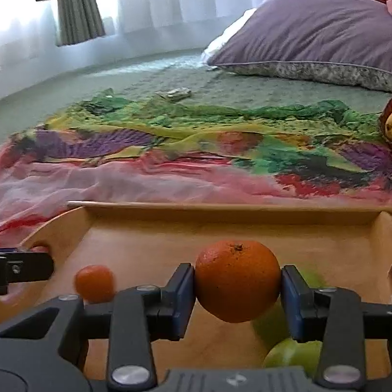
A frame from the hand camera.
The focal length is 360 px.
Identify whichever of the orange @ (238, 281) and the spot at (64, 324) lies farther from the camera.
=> The orange @ (238, 281) is further.
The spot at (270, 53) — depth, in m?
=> Its depth is about 0.898 m.
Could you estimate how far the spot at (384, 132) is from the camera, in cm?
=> That's 46.3 cm.
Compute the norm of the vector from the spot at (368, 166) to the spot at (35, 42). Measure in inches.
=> Around 63.3 in, point to point.
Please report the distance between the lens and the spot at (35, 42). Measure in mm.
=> It's about 1488 mm away.
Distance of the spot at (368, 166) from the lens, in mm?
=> About 429 mm from the camera.
